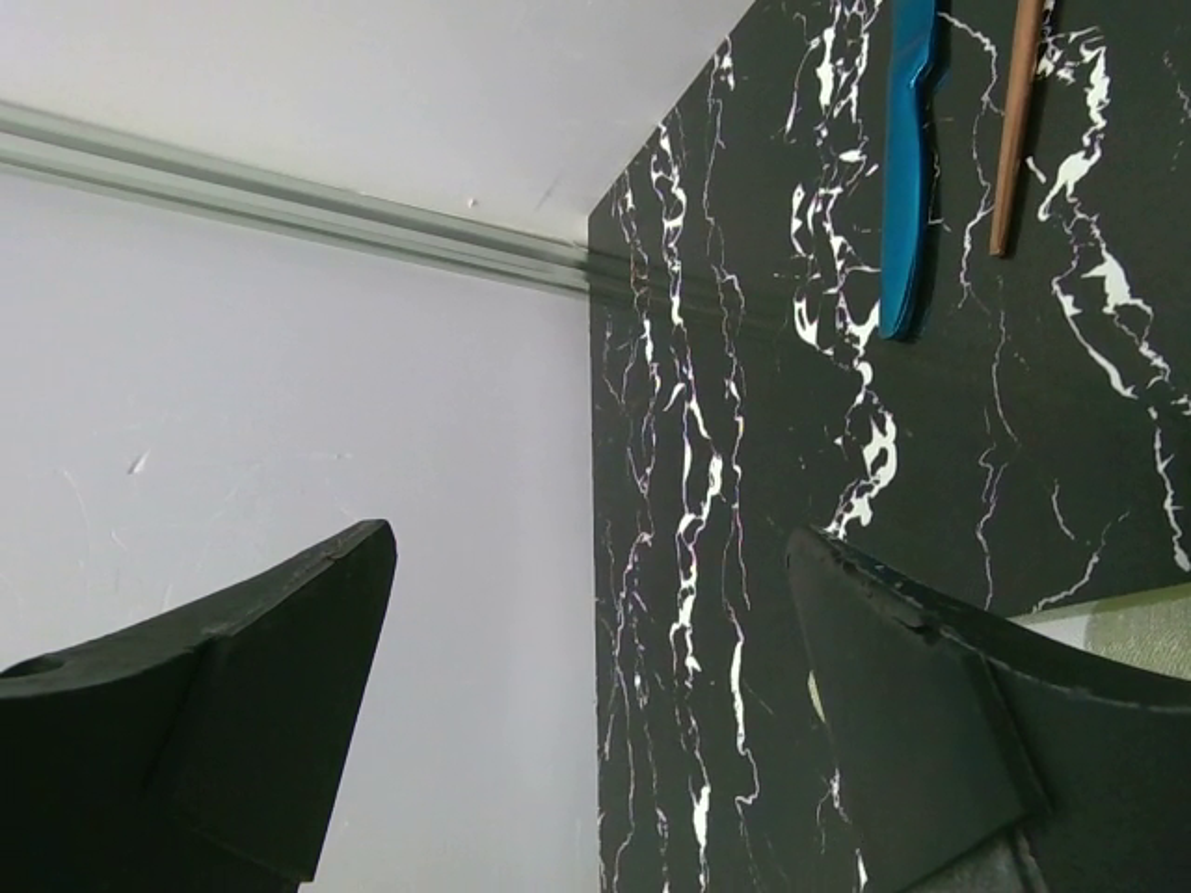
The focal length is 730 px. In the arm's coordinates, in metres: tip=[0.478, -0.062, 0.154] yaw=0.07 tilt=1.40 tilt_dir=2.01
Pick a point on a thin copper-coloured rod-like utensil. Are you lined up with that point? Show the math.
Thin copper-coloured rod-like utensil: at (1024, 79)
Spot straight below the gripper: (1031, 588)
Error right in the picture ~ 0.031 m
Error up in the picture ~ 0.155 m
Picture right, in the arm's axes = (cos(yaw), sin(yaw)) = (cos(0.07), sin(0.07)) = (0.998, 0.070)
Picture up, in the arm's axes = (-sin(yaw), cos(yaw)) = (-0.070, 0.998)
Move = error right * picture right + error up * picture up = 0.031 * (0.998, 0.070) + 0.155 * (-0.070, 0.998) = (0.020, 0.157) m
Target = tip + move = (0.478, -0.062) + (0.020, 0.157) = (0.498, 0.095) m
Length of the move = sqrt(0.020**2 + 0.157**2) = 0.158 m
Lined up (within 0.02 m)? 0.158 >= 0.02, so no
